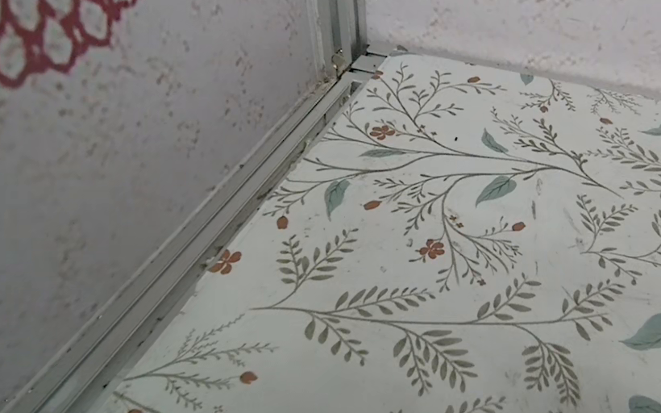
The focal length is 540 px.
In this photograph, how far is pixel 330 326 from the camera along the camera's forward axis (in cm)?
26.3

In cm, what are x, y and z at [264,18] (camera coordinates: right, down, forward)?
(-4.5, -13.4, 43.2)

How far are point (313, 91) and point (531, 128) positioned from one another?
0.696 ft

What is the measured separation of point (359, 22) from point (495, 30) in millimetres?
126

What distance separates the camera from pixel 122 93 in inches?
13.18

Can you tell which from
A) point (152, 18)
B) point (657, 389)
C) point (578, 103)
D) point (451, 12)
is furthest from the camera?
point (451, 12)

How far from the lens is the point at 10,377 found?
0.315 m

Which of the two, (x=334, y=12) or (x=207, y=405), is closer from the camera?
(x=207, y=405)

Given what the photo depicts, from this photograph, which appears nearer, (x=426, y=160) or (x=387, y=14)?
(x=426, y=160)

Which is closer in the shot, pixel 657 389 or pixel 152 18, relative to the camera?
pixel 657 389

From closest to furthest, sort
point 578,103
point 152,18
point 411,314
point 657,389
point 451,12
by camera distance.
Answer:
point 657,389 < point 411,314 < point 152,18 < point 578,103 < point 451,12

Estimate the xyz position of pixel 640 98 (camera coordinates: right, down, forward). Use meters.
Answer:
(0.235, -0.078, 0.371)

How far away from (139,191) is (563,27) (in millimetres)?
330

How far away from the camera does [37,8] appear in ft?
0.924

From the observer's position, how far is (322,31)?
494mm

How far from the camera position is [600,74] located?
16.43 inches

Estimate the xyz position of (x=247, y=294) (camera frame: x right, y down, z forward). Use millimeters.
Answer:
(-38, 41, 284)

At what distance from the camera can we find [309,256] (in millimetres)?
297

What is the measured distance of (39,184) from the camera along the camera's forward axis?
30.5 cm

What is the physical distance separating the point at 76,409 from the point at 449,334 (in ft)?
0.627

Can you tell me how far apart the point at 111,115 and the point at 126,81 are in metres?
0.021

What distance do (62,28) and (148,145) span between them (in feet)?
0.271

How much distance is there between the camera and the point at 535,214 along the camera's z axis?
0.296 metres
